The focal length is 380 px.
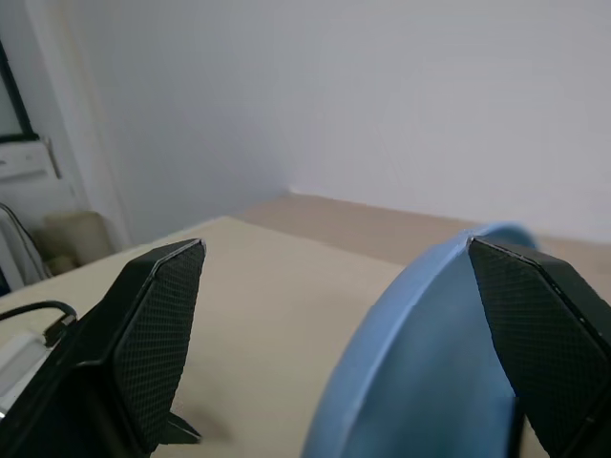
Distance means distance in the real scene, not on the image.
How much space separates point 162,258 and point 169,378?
0.078 ft

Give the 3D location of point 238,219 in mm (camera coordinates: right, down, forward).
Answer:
(-127, -17, 766)

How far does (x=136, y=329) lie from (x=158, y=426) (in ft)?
0.068

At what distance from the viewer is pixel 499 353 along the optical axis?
8.6cm

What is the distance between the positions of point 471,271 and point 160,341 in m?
0.078

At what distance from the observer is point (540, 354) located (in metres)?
0.069

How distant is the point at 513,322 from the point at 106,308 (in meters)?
0.079

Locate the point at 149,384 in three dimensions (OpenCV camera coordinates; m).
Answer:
(-0.027, 0.028, 0.066)

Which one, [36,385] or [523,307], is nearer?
[36,385]

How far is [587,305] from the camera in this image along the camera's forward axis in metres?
0.064

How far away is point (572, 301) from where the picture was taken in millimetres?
64

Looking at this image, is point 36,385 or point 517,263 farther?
point 517,263

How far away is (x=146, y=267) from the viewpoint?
73mm

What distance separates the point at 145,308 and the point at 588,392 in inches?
2.95

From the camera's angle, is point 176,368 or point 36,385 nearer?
point 36,385

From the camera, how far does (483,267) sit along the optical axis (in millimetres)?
95

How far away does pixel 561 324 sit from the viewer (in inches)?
2.53

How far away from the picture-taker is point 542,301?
0.228 feet

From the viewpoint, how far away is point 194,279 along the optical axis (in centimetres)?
9.4

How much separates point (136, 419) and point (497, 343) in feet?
0.251

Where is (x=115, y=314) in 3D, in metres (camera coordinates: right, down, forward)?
(-0.030, 0.014, 0.062)
